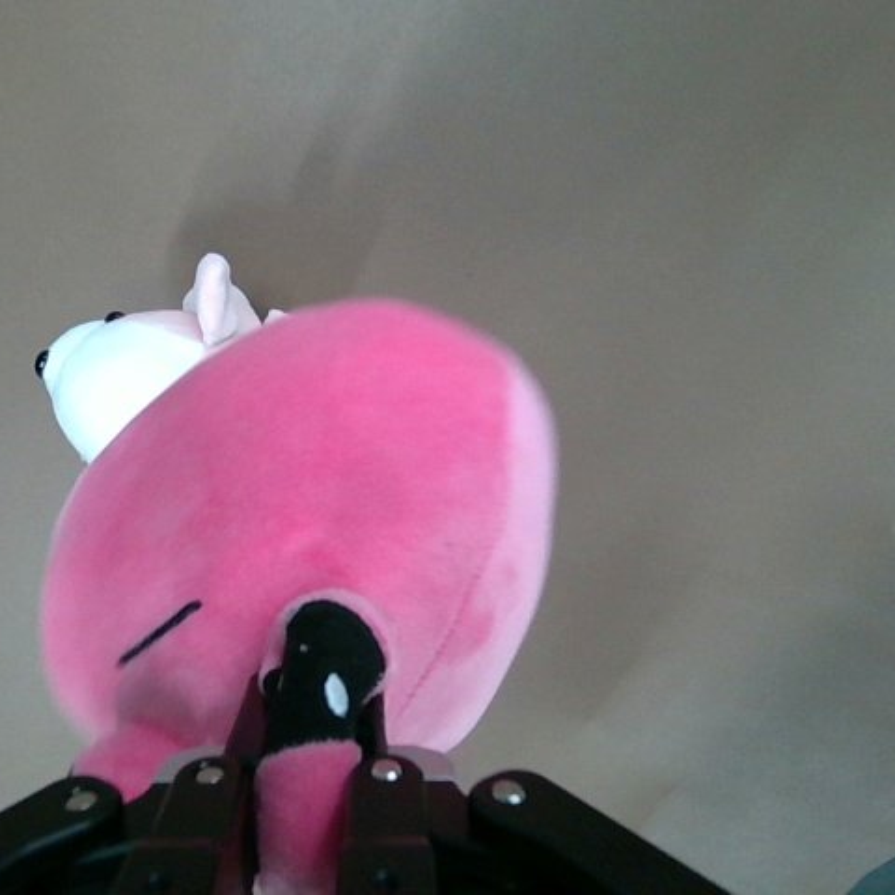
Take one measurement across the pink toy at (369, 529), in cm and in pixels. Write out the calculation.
Actual size ≈ 13.9 cm
Endpoints: (46, 578), (553, 502)
Size in pixels = √((553 − 46)² + (578 − 502)²) = 513 px
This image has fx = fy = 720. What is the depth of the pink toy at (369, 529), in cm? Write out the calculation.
Distance = focal length × actual size ÷ size in pixels = 720 × 13.9 ÷ 513 = 19.5 cm
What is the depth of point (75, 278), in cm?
48.5
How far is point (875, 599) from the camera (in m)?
0.584
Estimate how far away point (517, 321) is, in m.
0.500
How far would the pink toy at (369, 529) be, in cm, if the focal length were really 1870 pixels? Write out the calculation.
Distance = focal length × actual size ÷ size in pixels = 1870 × 13.9 ÷ 513 = 50.7 cm
